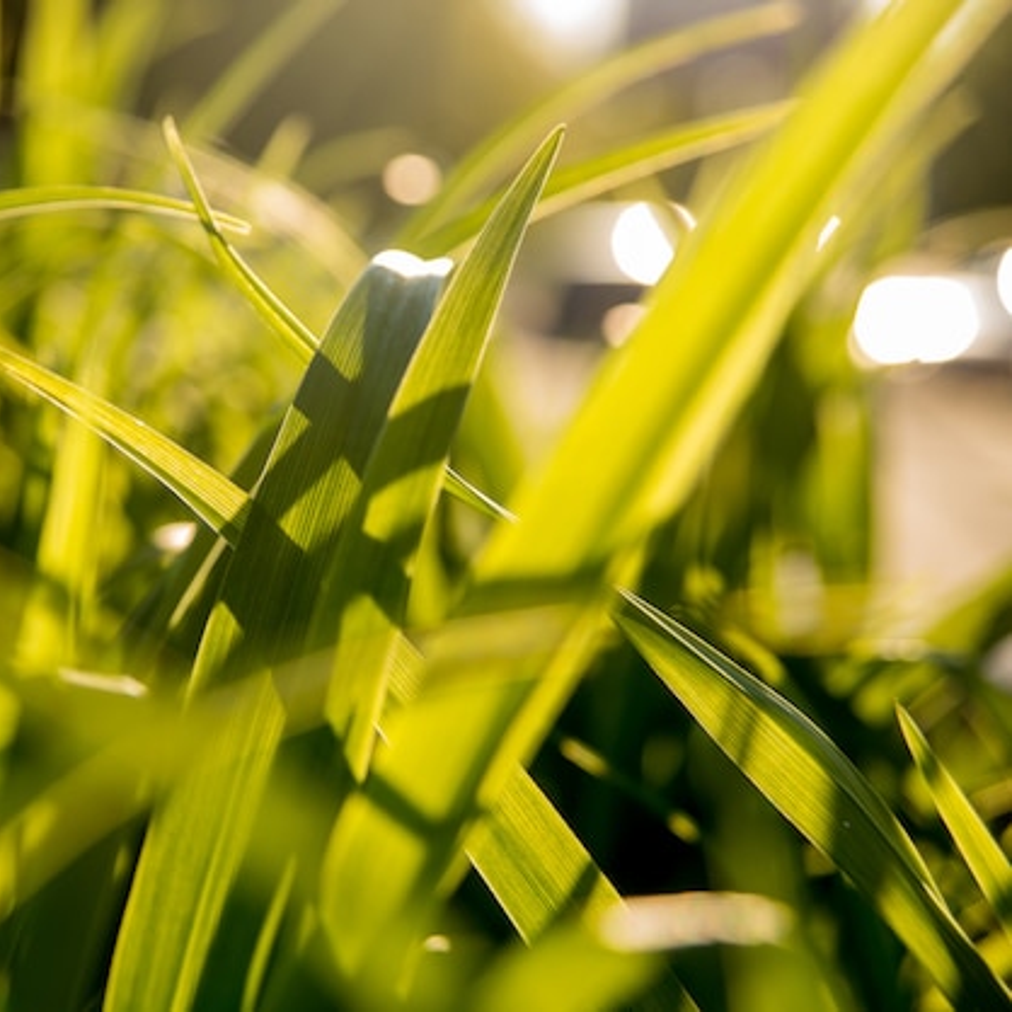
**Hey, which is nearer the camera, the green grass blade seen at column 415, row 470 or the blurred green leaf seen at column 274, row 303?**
The green grass blade.

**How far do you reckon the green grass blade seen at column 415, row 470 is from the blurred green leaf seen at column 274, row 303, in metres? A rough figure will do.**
~0.08 metres.

